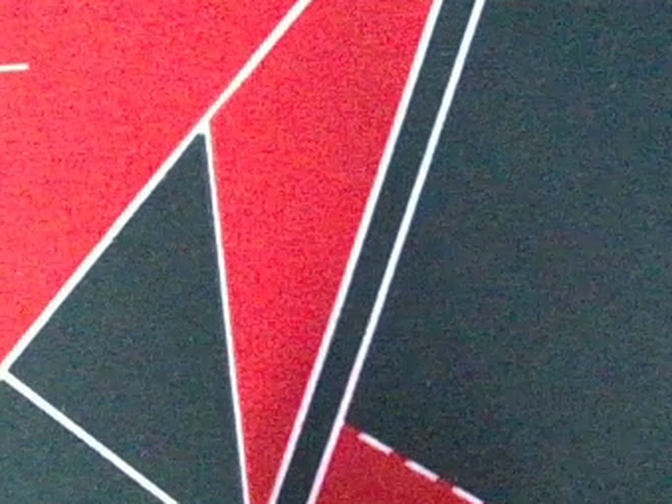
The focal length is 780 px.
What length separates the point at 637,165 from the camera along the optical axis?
102 mm

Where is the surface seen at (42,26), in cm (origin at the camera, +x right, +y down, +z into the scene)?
(-3.7, -2.8, 10.2)

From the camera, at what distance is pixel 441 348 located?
0.104 meters

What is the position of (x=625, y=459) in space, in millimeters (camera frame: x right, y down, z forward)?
(41, 29, 105)

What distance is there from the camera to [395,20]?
0.333ft

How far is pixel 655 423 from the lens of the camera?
0.343 ft

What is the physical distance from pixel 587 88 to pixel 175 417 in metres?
0.070

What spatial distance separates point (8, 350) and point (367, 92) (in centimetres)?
5.9

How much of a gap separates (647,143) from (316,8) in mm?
47

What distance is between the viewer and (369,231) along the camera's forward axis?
0.339 ft

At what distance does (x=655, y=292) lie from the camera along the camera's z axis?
0.103m

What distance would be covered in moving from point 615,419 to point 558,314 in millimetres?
17

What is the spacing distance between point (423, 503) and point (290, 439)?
0.021 metres

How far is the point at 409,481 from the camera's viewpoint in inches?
4.14

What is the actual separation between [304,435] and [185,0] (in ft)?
0.192

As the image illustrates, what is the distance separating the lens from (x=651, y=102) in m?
0.102

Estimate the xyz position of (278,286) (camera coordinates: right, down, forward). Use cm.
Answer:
(-0.8, 0.5, 10.4)

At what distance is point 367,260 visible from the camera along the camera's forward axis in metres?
0.103
